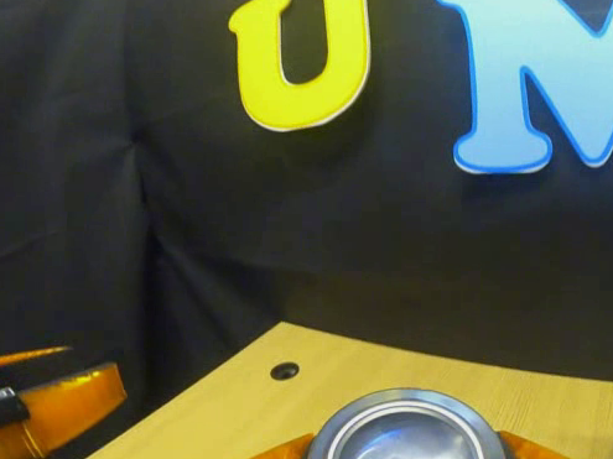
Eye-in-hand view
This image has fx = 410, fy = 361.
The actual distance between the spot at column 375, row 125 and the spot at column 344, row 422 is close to 49.0 centimetres.
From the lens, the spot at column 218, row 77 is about 69.5 centimetres away.
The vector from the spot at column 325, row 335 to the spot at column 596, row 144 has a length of 63.2 centimetres.
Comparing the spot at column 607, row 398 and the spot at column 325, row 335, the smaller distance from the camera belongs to the spot at column 607, row 398.
